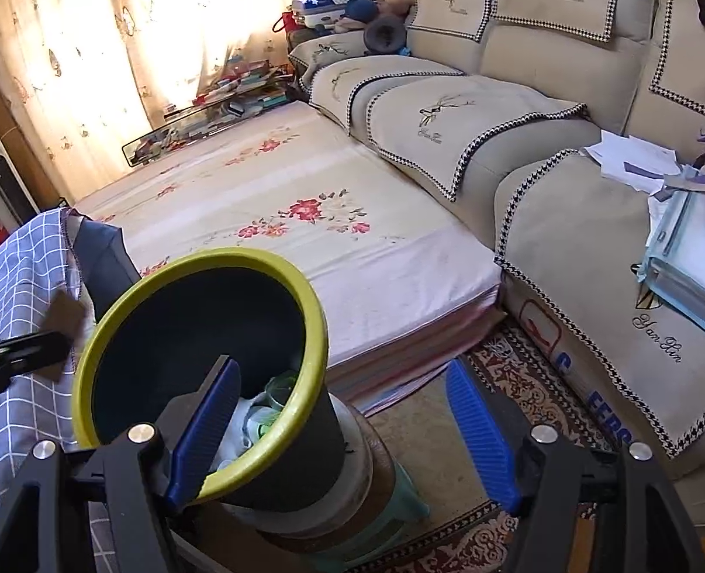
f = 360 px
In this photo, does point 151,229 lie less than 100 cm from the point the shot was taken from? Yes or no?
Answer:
No.
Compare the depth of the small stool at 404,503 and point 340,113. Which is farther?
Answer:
Point 340,113.
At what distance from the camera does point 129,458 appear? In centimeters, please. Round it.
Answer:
6 cm.
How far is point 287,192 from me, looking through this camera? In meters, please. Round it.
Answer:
1.34 m.
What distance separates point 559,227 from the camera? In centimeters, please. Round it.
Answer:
61 cm.
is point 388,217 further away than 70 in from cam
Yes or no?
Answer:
No.
